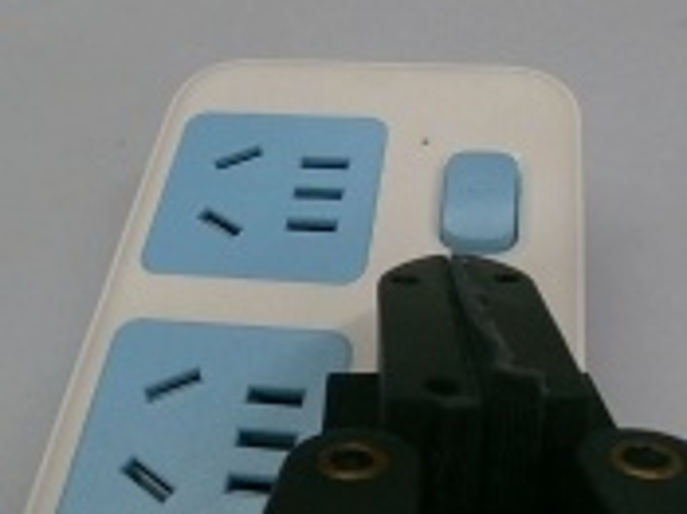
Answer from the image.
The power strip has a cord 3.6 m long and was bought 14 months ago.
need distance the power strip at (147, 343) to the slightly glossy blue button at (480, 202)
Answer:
0.053m.
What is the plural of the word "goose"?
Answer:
Geese
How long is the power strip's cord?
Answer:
The power strip's cord is 3.6 m long.
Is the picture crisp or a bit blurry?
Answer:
A bit blurry
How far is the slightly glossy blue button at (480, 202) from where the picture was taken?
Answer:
0.127m.
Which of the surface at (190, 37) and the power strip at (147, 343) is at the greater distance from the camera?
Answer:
The surface at (190, 37).
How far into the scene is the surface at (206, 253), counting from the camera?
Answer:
0.129m.
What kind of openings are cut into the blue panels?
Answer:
Short, narrow slots
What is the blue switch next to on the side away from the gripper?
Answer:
The blue switch is next to a small dark dot on the white casing.
